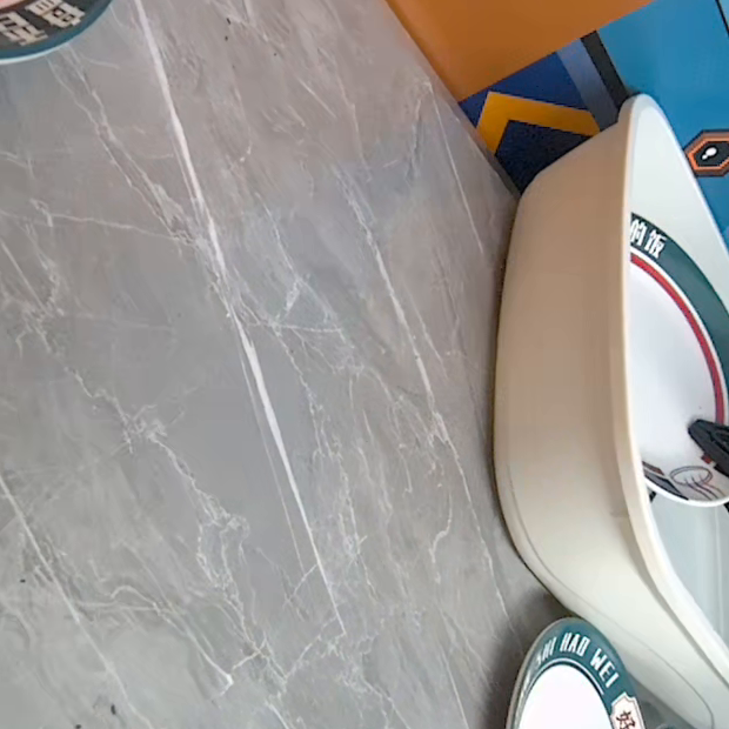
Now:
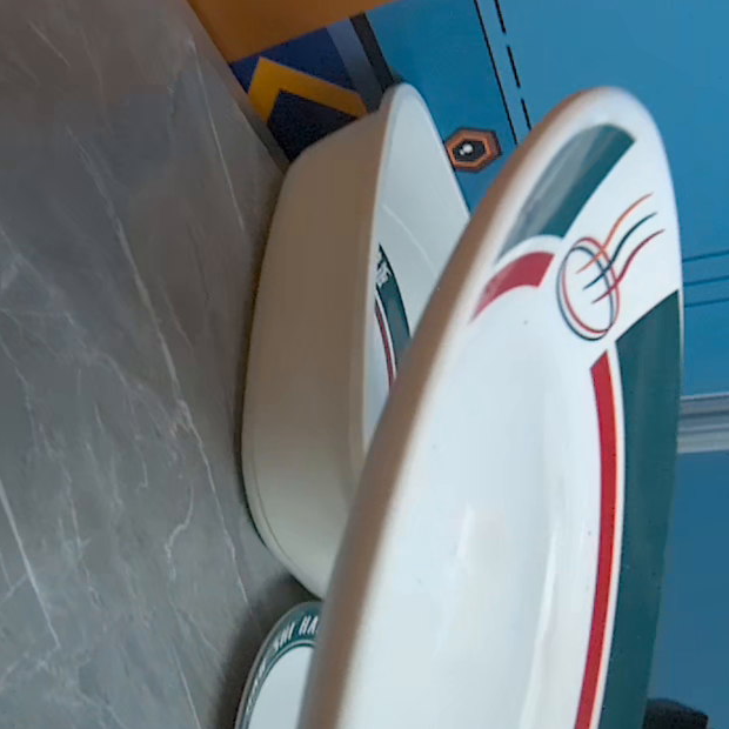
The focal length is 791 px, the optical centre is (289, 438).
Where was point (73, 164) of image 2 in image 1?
[338, 198]
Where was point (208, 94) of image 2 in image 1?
[445, 130]
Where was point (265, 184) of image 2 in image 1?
[500, 210]
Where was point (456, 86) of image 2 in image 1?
[698, 88]
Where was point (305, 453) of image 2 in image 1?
[563, 457]
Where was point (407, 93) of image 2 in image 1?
[644, 103]
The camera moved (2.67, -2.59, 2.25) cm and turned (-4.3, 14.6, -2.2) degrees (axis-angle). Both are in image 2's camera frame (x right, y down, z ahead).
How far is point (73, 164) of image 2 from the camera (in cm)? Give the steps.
Same point in image 1: (338, 198)
Lens distortion: small, but non-square pixels can throw off triangulation
Estimated depth ≈ 34.7 cm
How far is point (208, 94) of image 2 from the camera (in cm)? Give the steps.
Same point in image 1: (445, 130)
Lens distortion: small, but non-square pixels can throw off triangulation
Estimated depth ≈ 46.2 cm
